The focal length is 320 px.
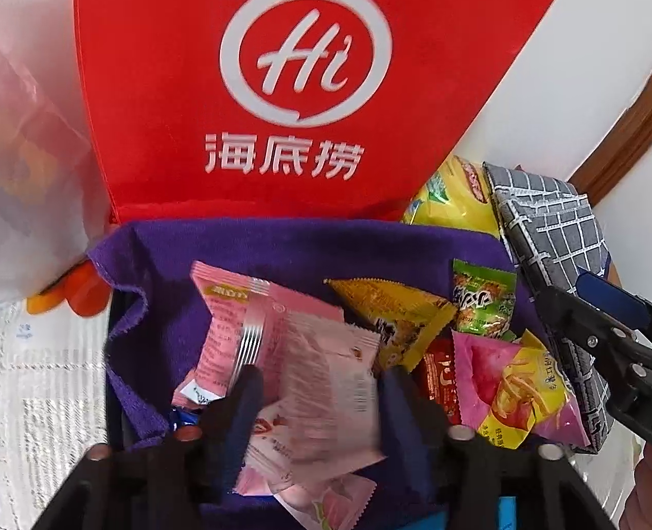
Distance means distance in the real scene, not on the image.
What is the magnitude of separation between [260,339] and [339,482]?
85 millimetres

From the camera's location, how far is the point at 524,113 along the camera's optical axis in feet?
1.041

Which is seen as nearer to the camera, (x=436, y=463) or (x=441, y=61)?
(x=436, y=463)

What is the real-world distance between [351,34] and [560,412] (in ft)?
0.793

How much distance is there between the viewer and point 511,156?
1.263 ft

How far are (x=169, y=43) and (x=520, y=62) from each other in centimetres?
34.1

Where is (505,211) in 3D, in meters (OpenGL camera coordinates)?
(0.185, 0.059, -0.287)

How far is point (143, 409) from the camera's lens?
0.135 meters

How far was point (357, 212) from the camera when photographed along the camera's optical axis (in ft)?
0.769

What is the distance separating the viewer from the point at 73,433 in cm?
12.9

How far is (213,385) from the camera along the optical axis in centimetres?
13.4

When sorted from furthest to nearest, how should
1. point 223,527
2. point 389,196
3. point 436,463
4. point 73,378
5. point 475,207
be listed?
point 475,207
point 389,196
point 73,378
point 223,527
point 436,463

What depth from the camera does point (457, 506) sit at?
0.048m

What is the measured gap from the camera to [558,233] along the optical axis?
0.340m

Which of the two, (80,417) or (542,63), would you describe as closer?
(80,417)

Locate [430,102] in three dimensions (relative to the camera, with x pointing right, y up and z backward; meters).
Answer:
(0.061, 0.096, -0.161)

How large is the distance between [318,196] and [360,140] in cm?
5.1

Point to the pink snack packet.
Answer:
[324, 398]
